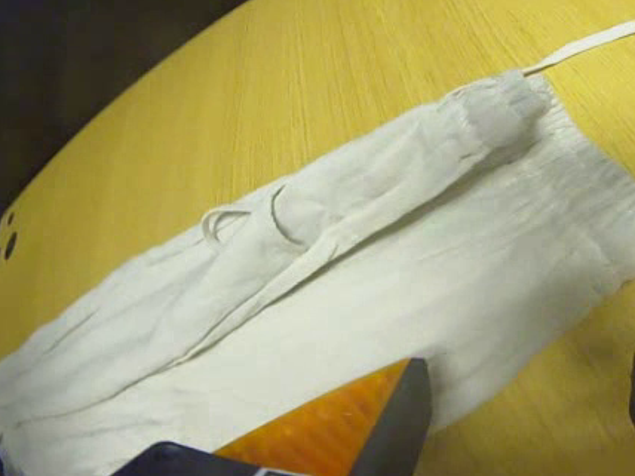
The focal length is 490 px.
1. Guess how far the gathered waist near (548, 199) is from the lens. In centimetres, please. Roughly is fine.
Estimated at 20 centimetres.
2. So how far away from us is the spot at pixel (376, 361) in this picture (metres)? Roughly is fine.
Its depth is about 0.21 metres.
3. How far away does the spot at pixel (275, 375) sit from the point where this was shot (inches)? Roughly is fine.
The spot at pixel (275, 375) sits about 10 inches away.
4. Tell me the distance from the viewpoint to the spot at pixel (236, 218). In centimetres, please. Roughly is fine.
32 centimetres.
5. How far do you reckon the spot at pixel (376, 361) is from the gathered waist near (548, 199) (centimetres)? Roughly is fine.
roughly 12 centimetres
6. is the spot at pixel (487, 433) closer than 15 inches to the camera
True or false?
true
